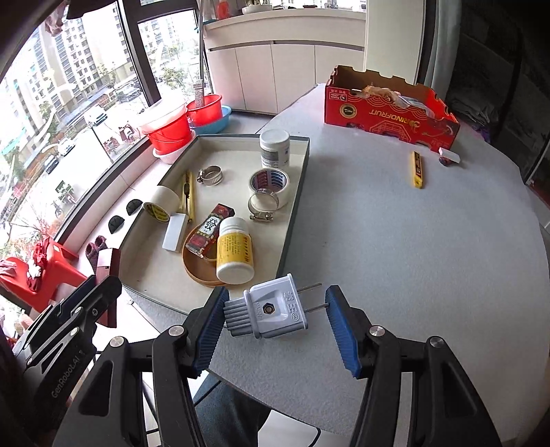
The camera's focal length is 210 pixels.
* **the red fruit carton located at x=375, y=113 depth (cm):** 33
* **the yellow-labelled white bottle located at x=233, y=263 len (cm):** 7
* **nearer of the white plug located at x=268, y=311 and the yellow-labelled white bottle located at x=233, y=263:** white plug
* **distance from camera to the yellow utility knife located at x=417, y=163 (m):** 0.30
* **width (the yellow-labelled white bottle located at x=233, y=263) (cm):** 3
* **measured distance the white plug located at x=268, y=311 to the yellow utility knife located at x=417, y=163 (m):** 0.36
